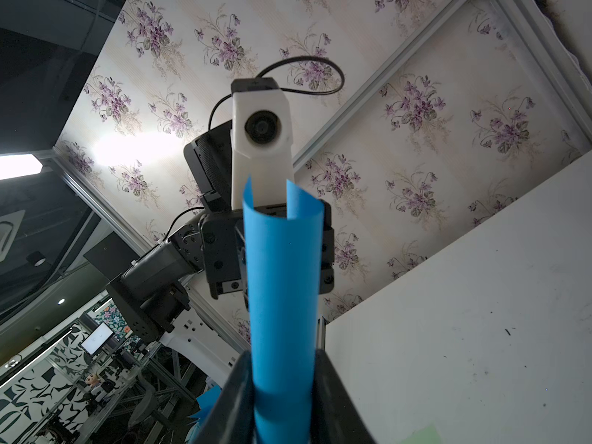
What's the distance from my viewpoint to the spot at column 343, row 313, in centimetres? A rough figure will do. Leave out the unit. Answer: 78
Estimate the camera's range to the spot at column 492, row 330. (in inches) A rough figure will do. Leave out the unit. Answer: 16
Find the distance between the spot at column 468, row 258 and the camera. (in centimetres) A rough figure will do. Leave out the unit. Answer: 55
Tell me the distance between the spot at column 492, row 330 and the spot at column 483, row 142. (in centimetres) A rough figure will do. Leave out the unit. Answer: 39
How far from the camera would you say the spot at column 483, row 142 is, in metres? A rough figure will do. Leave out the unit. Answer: 0.60
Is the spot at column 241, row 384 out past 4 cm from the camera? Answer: yes
